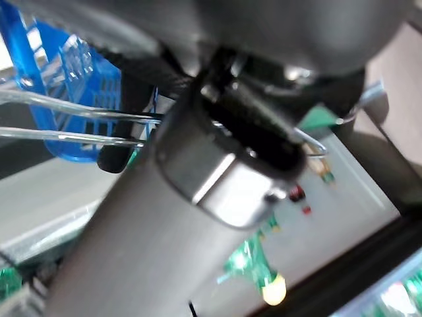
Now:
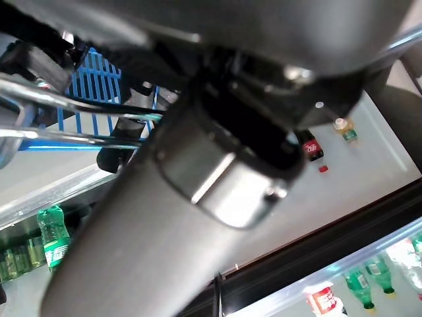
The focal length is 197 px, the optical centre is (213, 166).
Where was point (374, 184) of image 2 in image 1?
[358, 225]
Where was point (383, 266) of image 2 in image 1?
[379, 314]
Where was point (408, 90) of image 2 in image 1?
[374, 135]
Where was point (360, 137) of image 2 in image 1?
[337, 180]
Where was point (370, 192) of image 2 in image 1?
[355, 233]
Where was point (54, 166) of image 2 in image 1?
[22, 213]
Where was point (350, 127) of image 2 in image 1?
[327, 170]
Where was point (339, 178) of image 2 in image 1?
[323, 220]
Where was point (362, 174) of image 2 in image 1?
[344, 215]
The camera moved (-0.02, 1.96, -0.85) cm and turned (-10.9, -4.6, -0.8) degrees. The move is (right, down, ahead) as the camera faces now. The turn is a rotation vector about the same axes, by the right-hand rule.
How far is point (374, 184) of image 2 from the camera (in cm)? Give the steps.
Match in image 1: (358, 225)
Lens distortion: small
Corrected for the turn = (358, 225) rotated by (10.9, 4.6, 0.8) degrees = (377, 190)
Shift in y = 190 - 184 = 6 px, too small to triangulate
Depth by eye ~ 67.3 cm
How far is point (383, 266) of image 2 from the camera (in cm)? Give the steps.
Match in image 1: (379, 314)
Lens distortion: too large to triangulate
Depth by eye ~ 56.6 cm
